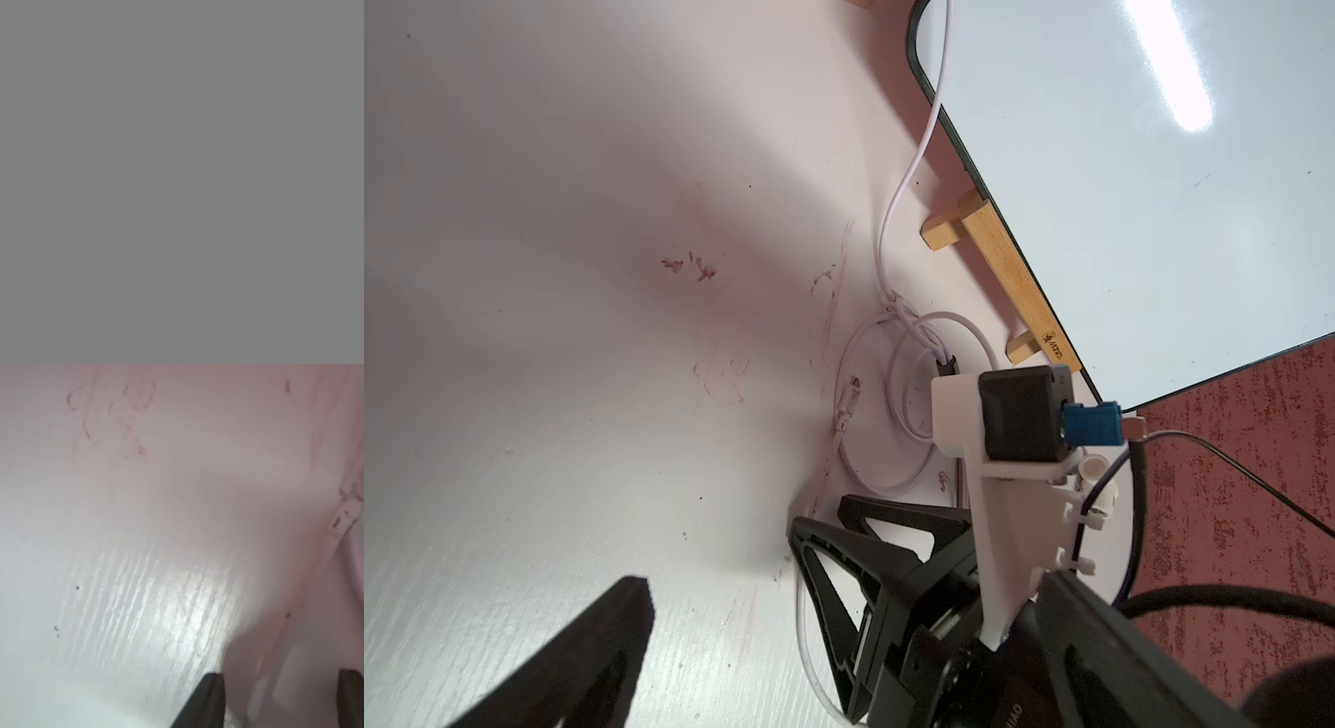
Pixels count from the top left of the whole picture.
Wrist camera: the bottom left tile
Give the depth of the point at 312,429 relative to the camera. [m] About 0.08m.
How far is the point at 123,502 to the point at 312,429, in m? About 0.06m.
Give an estimate of the distance between the point at 259,616 and the point at 236,389. [m] About 0.06m.
Which one is farther, camera-wise: the point at 88,597 or the point at 236,389? The point at 88,597.
Are the camera and the point at 338,530 separated by more than 0.1m? Reply YES or NO. NO.
For this image, determine the depth of the point at 123,502. [m] About 0.11m.
What depth does the camera see the point at 259,616 at, in m? About 0.10m.
